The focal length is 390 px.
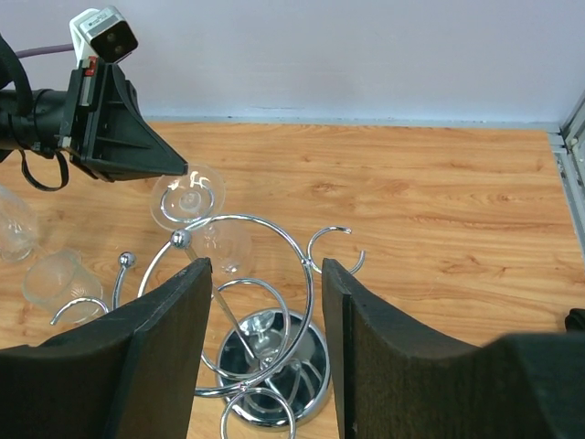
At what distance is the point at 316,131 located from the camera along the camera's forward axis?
725 millimetres

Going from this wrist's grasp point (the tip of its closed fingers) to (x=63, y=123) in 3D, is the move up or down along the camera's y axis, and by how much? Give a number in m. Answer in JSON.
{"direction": "up", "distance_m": 0.101}

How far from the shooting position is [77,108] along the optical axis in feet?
1.10

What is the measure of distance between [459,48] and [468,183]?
0.687ft

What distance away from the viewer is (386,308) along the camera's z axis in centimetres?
9.7

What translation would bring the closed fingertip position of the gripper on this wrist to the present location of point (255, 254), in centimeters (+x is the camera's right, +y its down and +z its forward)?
(-4.5, 3.4, 44.0)

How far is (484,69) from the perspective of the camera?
24.96 inches

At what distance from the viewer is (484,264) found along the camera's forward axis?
0.54m

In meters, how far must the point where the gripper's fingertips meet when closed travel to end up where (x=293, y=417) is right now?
0.35

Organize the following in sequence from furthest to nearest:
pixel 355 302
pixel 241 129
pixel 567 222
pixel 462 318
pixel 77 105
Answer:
pixel 241 129, pixel 567 222, pixel 462 318, pixel 77 105, pixel 355 302

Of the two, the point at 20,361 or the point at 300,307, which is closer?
the point at 20,361

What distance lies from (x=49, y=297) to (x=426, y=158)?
59.7cm

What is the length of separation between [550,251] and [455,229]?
0.12 metres

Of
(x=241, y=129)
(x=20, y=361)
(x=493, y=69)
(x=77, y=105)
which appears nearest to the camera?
(x=20, y=361)

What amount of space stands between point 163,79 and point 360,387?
2.540 feet

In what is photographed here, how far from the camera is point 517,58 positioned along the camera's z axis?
61.2 cm

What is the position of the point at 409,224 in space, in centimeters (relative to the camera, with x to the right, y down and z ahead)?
(17.3, 0.7, 59.1)

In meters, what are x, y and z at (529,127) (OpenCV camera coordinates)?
(0.413, -0.160, 0.691)

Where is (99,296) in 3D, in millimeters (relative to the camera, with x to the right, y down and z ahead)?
(-261, 104, 520)

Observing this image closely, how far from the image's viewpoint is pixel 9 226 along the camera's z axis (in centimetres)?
52.3

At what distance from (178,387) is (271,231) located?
19.99 inches

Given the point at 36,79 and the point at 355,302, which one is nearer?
the point at 355,302

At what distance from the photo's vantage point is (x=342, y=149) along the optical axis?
0.69m

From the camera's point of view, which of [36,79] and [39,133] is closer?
[39,133]

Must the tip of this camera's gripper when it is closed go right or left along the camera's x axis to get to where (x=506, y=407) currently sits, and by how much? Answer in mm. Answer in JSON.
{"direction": "right", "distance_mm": 29}

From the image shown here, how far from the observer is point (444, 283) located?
53.3 cm

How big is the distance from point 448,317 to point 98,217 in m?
0.57
